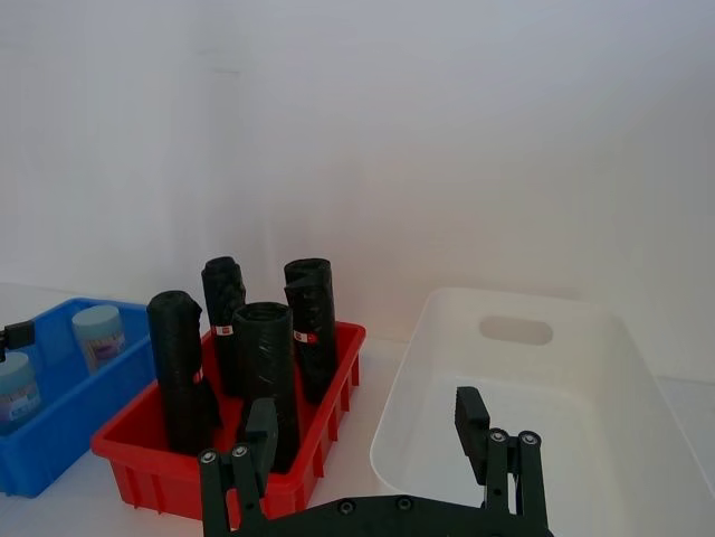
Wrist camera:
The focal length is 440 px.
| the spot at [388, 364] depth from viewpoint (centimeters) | 56.7 |
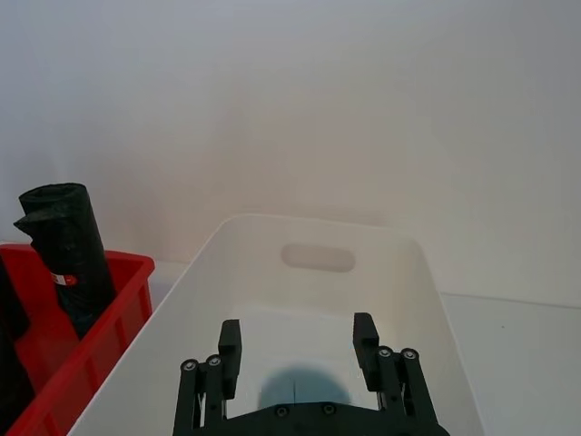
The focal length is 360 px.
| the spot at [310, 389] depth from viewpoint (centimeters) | 31.8 |
